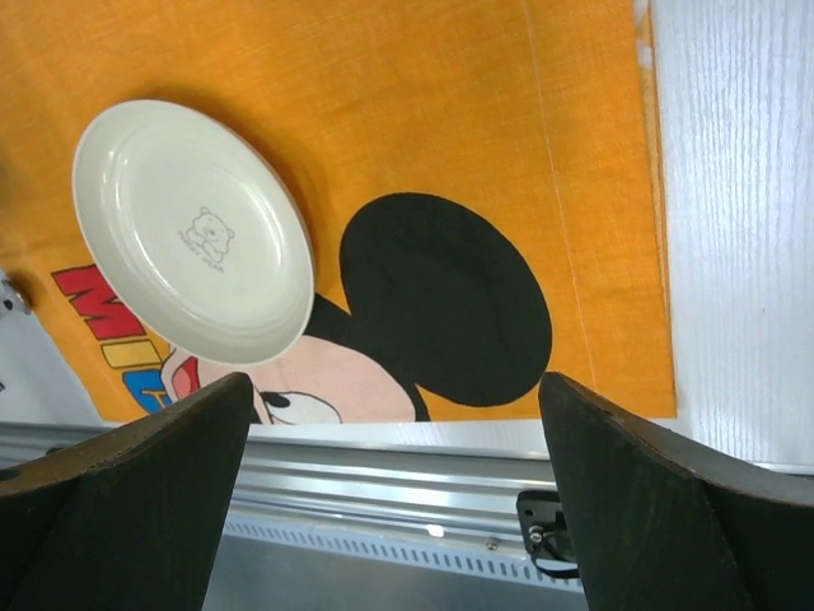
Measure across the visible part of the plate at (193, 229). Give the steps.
Real size ≈ 19.5 cm
Opposite edges: (89, 127), (298, 336)
Apparent size = √((298 - 89)² + (336 - 127)²) = 296 px
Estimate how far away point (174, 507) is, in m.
0.098
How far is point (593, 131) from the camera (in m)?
0.249
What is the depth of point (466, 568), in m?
0.464
